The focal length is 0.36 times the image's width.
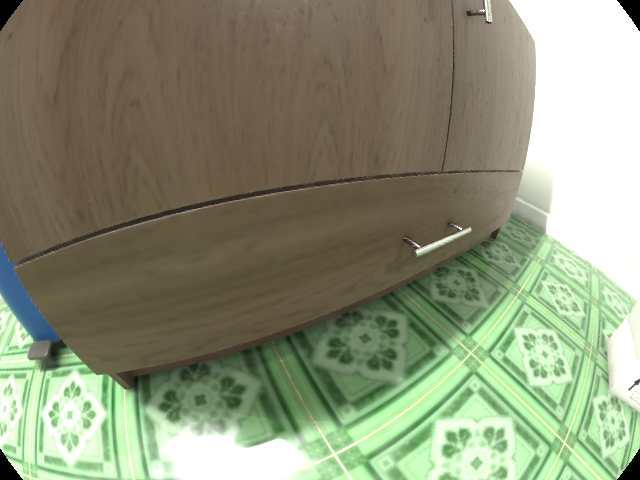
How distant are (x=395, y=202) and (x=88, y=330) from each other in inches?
16.51

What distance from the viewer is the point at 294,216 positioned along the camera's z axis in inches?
8.90

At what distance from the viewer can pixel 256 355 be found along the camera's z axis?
13.61 inches

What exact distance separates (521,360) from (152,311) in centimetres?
61.2

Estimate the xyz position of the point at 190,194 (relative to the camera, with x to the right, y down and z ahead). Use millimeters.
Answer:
(-107, -37, 166)

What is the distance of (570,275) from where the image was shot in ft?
1.594

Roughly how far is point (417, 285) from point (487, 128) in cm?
38.0

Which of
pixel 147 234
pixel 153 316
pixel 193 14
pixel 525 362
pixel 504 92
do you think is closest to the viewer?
pixel 193 14

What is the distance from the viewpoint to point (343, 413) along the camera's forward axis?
0.263 m

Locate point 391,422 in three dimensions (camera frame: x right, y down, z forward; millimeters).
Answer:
(102, 261, 245)

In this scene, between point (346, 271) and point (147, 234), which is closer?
point (147, 234)

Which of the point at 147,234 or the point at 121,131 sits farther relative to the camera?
the point at 147,234

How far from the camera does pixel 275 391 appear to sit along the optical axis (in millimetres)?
291

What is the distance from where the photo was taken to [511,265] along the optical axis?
55.9cm

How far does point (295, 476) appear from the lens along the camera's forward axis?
7.04 inches

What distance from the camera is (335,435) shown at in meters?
0.233

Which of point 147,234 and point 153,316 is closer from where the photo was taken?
point 147,234

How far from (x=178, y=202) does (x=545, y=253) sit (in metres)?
1.132

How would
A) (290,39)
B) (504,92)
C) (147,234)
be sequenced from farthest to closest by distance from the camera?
(504,92) > (147,234) > (290,39)

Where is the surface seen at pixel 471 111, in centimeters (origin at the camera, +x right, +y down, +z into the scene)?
(25.0, -21.2, 28.1)

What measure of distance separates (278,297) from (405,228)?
204mm

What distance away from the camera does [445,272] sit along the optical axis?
1.780 feet

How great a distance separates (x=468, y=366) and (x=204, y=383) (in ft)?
1.479
